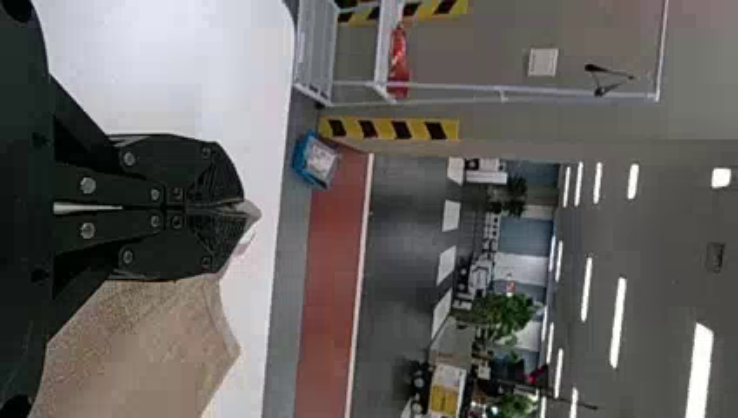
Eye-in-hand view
Input: If I'm looking through this camera, how far away is the spot at pixel (293, 194)? No need to be exact. Don't use digits.
Output: seven feet
Input: Kindly provide the distance between the spot at pixel (296, 16) and the spot at pixel (658, 129). No need to be exact. Don't use digits.
Output: six feet
Input: Tell me the distance between the camera and the spot at pixel (658, 129). No need to be exact. Don't use digits.
Output: five feet
Input: Compare the spot at pixel (296, 16) with the spot at pixel (664, 18): which one is closer to the camera?
Output: the spot at pixel (664, 18)
Input: Tell me the distance between the camera and the spot at pixel (422, 30). No need to be exact. Don't use digits.
Output: six feet
